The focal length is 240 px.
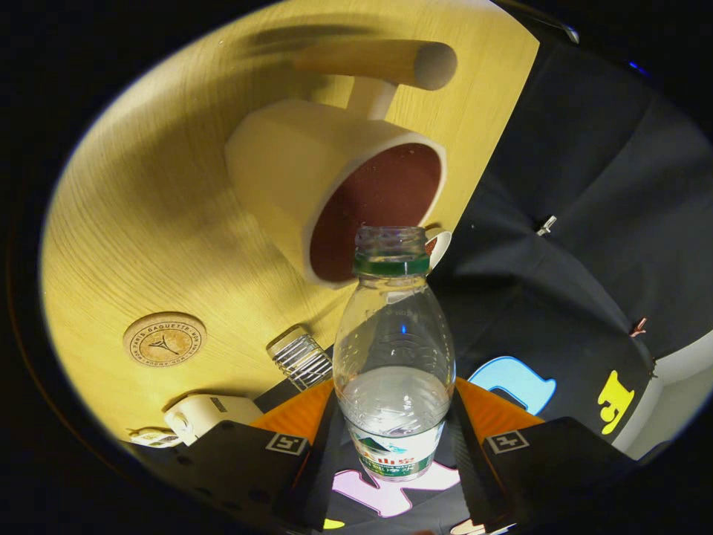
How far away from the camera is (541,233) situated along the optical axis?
739 mm

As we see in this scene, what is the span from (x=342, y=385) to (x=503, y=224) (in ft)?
3.070

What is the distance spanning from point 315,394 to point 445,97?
0.369 m

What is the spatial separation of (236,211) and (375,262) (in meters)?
0.172

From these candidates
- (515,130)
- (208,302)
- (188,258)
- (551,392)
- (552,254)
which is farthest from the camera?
(552,254)

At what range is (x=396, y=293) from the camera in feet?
0.310

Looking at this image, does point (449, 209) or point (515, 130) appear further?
point (515, 130)

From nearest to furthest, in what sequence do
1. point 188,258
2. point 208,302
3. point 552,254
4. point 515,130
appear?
point 188,258
point 208,302
point 515,130
point 552,254

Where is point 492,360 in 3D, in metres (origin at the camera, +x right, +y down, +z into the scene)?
(0.364, 0.296, 0.548)

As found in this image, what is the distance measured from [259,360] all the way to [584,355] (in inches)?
39.30

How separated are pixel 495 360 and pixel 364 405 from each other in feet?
2.069

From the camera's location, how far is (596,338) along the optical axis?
21.48 inches

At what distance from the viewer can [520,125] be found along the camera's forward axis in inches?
23.31

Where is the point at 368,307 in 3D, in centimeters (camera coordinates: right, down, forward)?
(0.5, 1.9, 9.8)

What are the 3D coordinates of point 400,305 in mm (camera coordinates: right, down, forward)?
(17, 17, 94)

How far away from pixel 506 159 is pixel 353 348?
979mm

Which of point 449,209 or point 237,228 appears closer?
point 237,228

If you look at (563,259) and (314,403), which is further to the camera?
(563,259)

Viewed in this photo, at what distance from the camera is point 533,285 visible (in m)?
0.696

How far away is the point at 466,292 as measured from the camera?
68.5cm

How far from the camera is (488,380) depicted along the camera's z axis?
51.5cm

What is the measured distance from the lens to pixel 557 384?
477 mm

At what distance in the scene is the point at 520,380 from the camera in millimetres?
505
